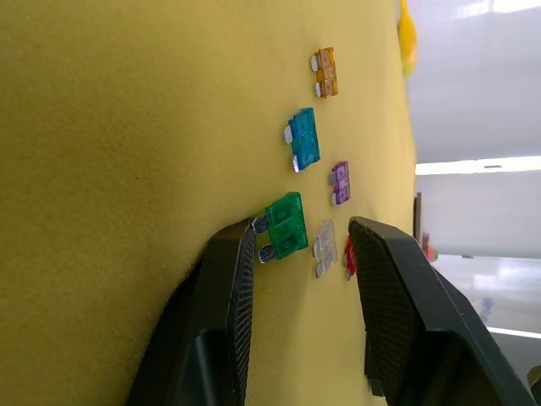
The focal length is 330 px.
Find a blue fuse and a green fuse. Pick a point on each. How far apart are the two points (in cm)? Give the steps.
Blue fuse: at (299, 134), depth ~ 11.1 cm
Green fuse: at (282, 219), depth ~ 9.8 cm
Offset across the image ~ 2.8 cm
Depth offset = 11.1 - 9.8 = 1.3 cm
Straight-line distance = sqrt(offset across the image**2 + depth offset**2) = sqrt(2.8**2 + 1.3**2) = 3.1 cm
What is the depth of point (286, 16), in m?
0.109
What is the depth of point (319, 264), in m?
0.127
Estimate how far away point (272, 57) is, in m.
0.100
